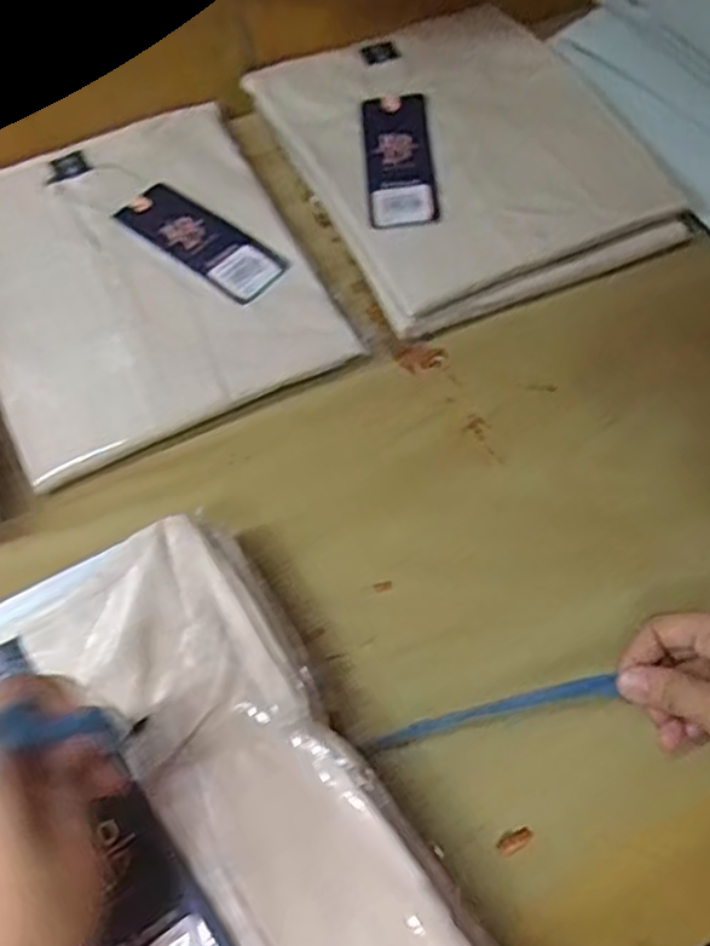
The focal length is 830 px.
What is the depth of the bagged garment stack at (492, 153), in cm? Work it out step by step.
Edges: (244, 79), (686, 239)
True size ≈ 32.0 cm
Apparent size = √((686 - 244)² + (239 - 79)²) = 470 px
Distance = focal length × true size / apparent size = 830 × 32.0 / 470 = 56.5 cm
